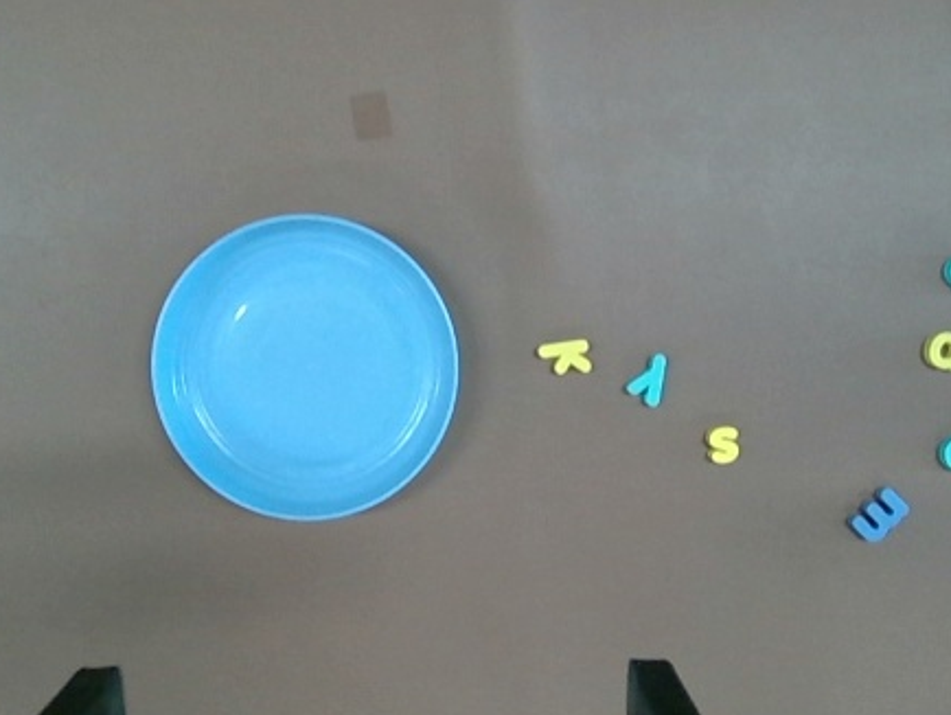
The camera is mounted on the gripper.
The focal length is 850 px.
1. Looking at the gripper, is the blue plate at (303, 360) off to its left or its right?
Left
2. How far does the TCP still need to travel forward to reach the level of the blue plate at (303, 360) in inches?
16 in
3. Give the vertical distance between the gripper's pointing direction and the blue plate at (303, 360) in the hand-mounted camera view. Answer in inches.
Up by 1 in
